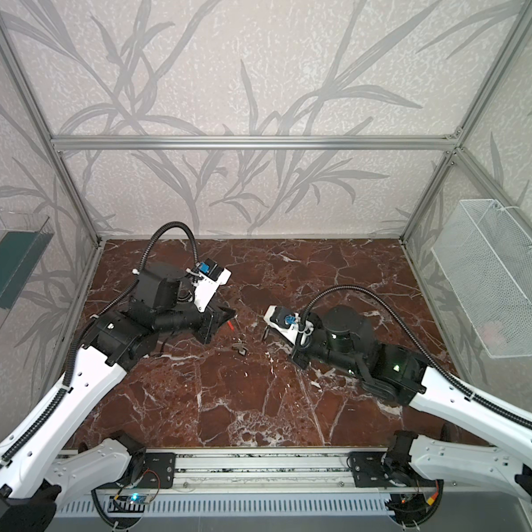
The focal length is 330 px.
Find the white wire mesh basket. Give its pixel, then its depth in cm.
(514, 310), 78.2 cm
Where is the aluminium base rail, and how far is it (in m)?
(314, 471), 0.760 m
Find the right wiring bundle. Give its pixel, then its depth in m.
(408, 510), 0.736 m
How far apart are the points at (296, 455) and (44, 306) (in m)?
0.815
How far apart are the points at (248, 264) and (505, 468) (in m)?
0.828
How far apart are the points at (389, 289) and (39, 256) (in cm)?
103.5
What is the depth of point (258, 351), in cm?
94.6
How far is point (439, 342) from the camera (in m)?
0.972
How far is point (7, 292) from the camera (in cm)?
62.5
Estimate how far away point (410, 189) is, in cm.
113.5
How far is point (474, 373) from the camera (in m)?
0.941
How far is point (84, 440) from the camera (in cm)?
79.9
